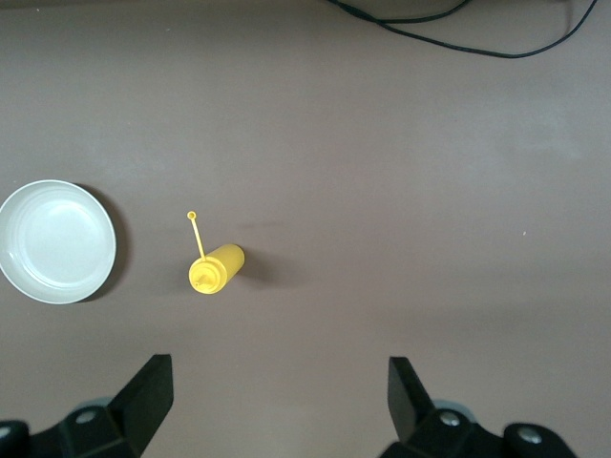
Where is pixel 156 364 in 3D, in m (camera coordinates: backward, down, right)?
(-0.138, 0.050, -0.057)

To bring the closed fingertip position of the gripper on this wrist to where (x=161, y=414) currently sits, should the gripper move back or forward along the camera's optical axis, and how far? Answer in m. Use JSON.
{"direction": "back", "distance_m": 0.026}

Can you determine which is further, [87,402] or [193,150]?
[87,402]

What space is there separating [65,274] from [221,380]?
31.3 centimetres

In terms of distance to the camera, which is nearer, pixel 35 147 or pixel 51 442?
pixel 51 442

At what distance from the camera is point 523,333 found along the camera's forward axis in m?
0.593

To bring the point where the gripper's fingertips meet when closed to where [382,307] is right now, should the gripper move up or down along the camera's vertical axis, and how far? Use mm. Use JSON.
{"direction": "down", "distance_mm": 65}

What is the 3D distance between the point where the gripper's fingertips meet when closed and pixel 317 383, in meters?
0.490

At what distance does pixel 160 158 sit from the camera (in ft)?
1.925

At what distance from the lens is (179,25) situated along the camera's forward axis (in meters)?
0.566

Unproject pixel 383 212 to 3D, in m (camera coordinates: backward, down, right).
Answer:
(-0.582, -0.029, 0.119)

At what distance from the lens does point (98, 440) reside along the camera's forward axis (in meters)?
0.095

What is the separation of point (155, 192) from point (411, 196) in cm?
40.9

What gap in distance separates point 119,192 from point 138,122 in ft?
0.380

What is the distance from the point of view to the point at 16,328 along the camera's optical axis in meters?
0.622

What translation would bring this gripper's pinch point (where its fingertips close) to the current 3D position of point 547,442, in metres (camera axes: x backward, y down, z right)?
(0.071, -0.006, 0.071)

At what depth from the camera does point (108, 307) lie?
0.613 meters

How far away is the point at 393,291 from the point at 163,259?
1.236 ft

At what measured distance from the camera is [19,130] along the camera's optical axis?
23.25 inches

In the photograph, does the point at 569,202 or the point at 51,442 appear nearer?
the point at 51,442

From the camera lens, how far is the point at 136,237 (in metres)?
0.600

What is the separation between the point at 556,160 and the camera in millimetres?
566

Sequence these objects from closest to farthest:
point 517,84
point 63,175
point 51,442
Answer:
point 51,442 → point 517,84 → point 63,175

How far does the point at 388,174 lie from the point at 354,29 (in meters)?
0.226

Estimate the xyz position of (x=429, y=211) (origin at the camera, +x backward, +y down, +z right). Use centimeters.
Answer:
(-57.9, -3.0, 19.0)

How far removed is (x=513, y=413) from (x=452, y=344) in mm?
157

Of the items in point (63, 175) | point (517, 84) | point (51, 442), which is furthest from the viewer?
point (63, 175)
